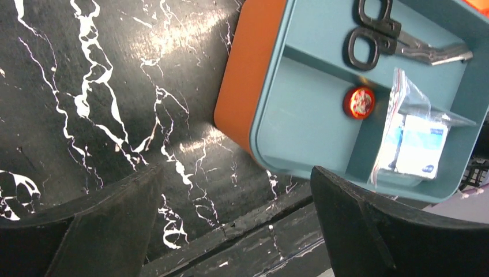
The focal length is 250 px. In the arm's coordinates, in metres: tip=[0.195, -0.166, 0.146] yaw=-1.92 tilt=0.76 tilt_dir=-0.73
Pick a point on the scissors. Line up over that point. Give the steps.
Scissors: pixel (381, 32)
Spot straight below the gripper: (196, 136)
Offset right in the image ≈ 0.126 m
Offset up in the image ≈ 0.094 m
Image right, in the arm's axes = (cos(yaw), sin(yaw)) = (cos(-1.92), sin(-1.92)) = (-0.342, -0.940)
Image up, in the arm's axes = (-sin(yaw), cos(yaw)) = (0.940, -0.342)
Move = offset right × image right + offset up × image up = 0.126 × (-0.342, -0.940) + 0.094 × (0.940, -0.342) = (0.045, -0.151) m
Goal = tip + move = (0.195, -0.166) + (0.045, -0.151) = (0.240, -0.317) m
Distance to move = √(0.045² + (-0.151)²) = 0.158 m
Lined up already (within 0.02 m)? 0.158 ≥ 0.02, so no
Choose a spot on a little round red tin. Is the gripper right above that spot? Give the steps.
Little round red tin: pixel (358, 102)
Spot straight below the gripper: (196, 136)
Offset right in the image ≈ 0.108 m
Offset up in the image ≈ 0.039 m
Image right, in the arm's axes = (cos(yaw), sin(yaw)) = (cos(-1.92), sin(-1.92)) = (-0.342, -0.940)
Image up, in the arm's axes = (-sin(yaw), cos(yaw)) = (0.940, -0.342)
Move = offset right × image right + offset up × image up = 0.108 × (-0.342, -0.940) + 0.039 × (0.940, -0.342) = (0.000, -0.115) m
Goal = tip + move = (0.195, -0.166) + (0.000, -0.115) = (0.195, -0.281) m
Distance to move = √(0.000² + (-0.115)²) = 0.115 m
Lined up (within 0.02 m)? 0.115 ≥ 0.02, so no
